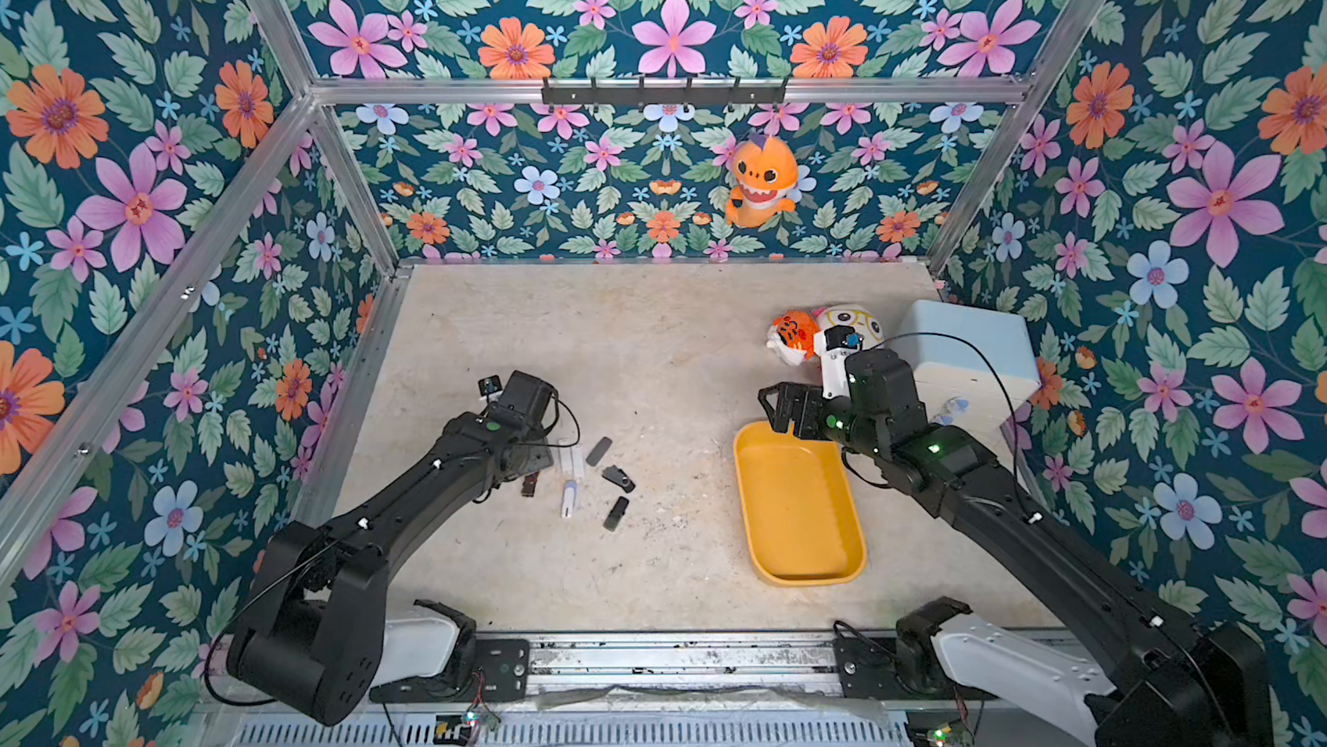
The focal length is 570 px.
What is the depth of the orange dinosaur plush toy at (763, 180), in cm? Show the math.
True size ≈ 10.9 cm
Opposite edges: (731, 177), (795, 183)
Apparent size = √((795 - 731)² + (183 - 177)²) = 64 px
Depth = focal length × true size / apparent size = 570 × 10.9 / 64 = 97.1 cm
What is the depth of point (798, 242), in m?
1.24
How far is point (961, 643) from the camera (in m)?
0.61
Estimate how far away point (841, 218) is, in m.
1.19
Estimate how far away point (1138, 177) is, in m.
0.78
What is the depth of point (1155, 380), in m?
0.76
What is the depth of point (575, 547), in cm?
86.0
